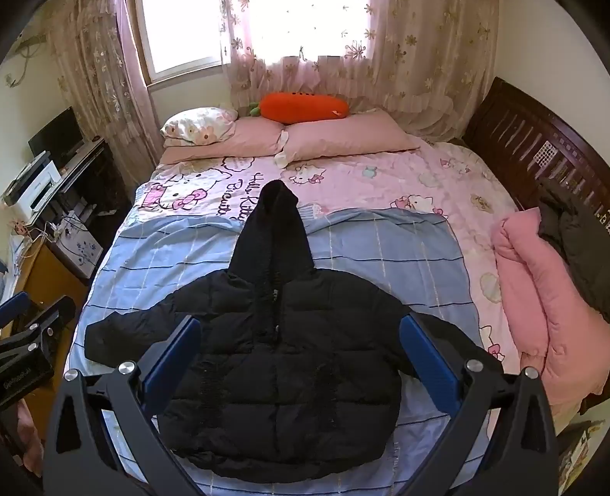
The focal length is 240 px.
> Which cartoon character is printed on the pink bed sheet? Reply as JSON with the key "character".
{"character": "Hello Kitty"}
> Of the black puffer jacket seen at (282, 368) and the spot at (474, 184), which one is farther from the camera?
The spot at (474, 184)
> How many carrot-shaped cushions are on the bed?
There is one carrot-shaped cushion on the bed.
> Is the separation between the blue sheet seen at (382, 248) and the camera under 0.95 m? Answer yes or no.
Yes
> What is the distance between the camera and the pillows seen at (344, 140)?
1.028 m
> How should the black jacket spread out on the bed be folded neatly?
Fold the sleeves in first, then fold up the body.
